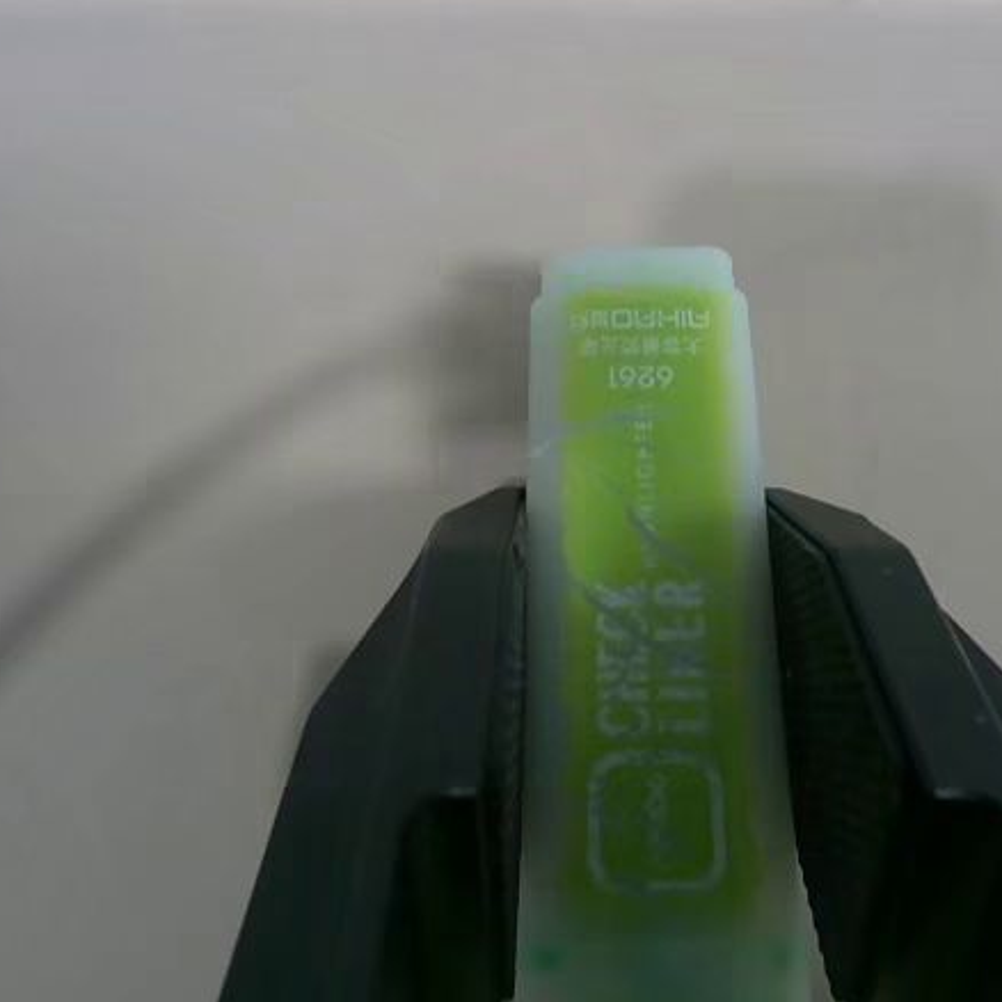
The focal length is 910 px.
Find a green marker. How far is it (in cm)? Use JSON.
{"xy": [659, 897], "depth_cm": 7.4}
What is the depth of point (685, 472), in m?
0.088
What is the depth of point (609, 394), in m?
0.093
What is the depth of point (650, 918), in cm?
7.3
